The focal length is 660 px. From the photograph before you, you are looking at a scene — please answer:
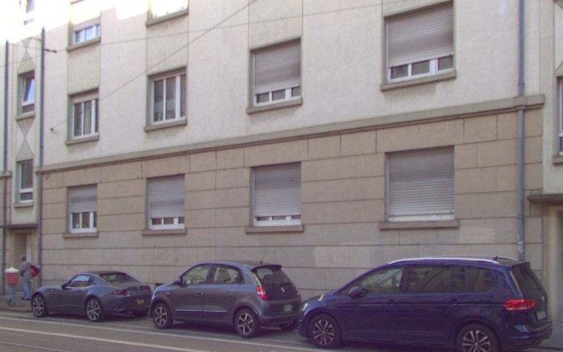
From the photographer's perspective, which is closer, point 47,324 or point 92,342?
point 92,342

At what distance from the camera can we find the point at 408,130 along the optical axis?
15.7 metres

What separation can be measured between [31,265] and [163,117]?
6.78m

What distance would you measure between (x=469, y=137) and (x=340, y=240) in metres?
3.88

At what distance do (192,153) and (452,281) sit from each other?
10695 millimetres

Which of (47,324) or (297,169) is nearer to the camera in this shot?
(47,324)

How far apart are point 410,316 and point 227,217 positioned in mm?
8579

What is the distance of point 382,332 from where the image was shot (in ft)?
36.6

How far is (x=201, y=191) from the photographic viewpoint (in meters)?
19.2

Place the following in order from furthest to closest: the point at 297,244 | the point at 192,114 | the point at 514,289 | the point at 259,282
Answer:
the point at 192,114 → the point at 297,244 → the point at 259,282 → the point at 514,289

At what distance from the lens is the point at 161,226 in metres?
20.3

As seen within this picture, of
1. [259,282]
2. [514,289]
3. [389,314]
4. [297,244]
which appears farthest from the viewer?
[297,244]

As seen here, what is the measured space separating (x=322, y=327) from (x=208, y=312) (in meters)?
2.92

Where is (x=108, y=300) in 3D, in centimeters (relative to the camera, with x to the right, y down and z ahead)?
(-425, 296, 1577)

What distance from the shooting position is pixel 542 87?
1410cm

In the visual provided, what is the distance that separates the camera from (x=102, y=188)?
21.9m

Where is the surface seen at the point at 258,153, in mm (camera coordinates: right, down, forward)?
(-655, -569, 18164)

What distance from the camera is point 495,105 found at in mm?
14443

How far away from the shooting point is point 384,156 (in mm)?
15978

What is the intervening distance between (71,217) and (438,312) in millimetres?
16033

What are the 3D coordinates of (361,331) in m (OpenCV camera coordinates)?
(1.40, 2.65, 11.37)

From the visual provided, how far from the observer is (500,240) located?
1415cm

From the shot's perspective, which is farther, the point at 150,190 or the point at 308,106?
the point at 150,190
